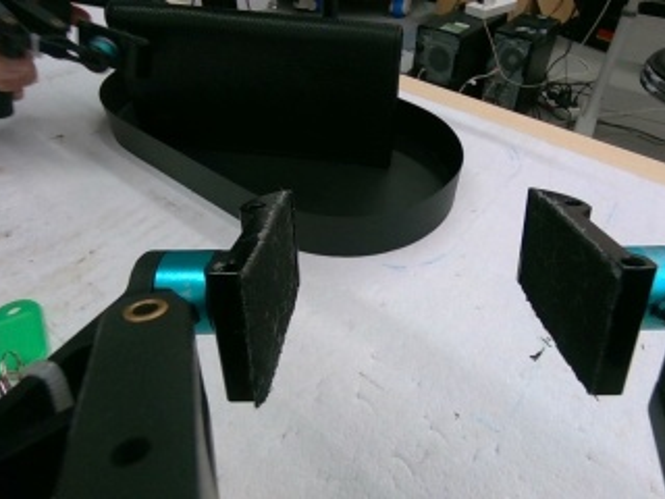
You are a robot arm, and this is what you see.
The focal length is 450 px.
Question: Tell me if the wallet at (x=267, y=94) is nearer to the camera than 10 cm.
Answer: nope

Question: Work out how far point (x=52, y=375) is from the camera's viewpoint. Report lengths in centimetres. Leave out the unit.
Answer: 7.2

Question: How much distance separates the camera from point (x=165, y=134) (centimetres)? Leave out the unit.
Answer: 34.5

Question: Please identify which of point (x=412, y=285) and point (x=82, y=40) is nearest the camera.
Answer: point (x=412, y=285)

